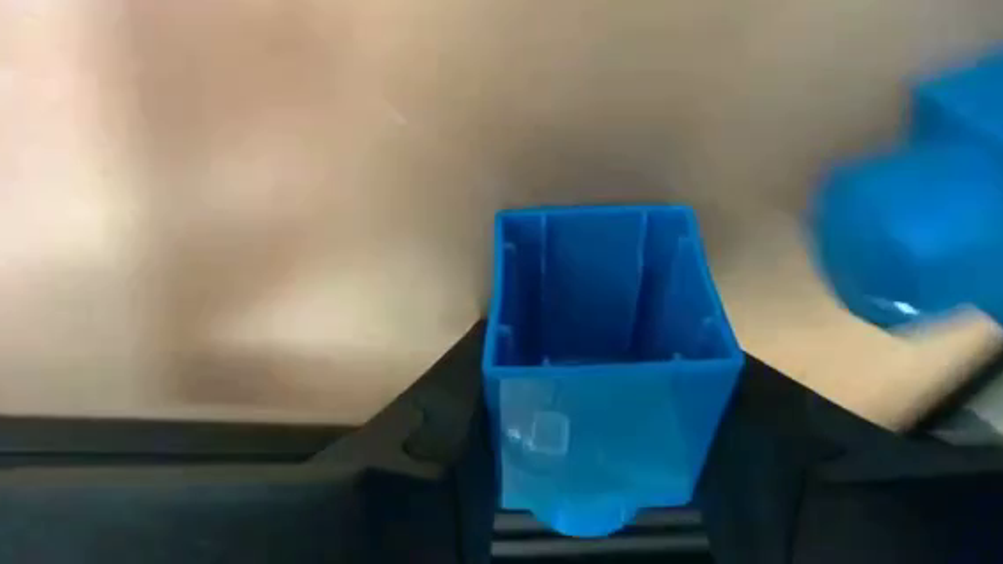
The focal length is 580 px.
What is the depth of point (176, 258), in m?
0.09
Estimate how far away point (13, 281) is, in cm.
8.7
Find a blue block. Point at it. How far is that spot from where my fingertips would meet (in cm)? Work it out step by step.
Where the fingertips would meet: pixel (580, 350), depth ~ 11.0 cm
Blue block: pixel (612, 350), depth ~ 10.7 cm
Forward = object depth - fingertip depth = 10.7 - 11.0 = -0.3 cm
Right of the fingertips ~ 0.6 cm
Down from the fingertips ~ 0.0 cm
Distance = sqrt(forward**2 + right**2 + down**2) = sqrt((-0.3)**2 + 0.6**2 + 0.0**2) = 0.7 cm
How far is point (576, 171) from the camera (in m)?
0.09
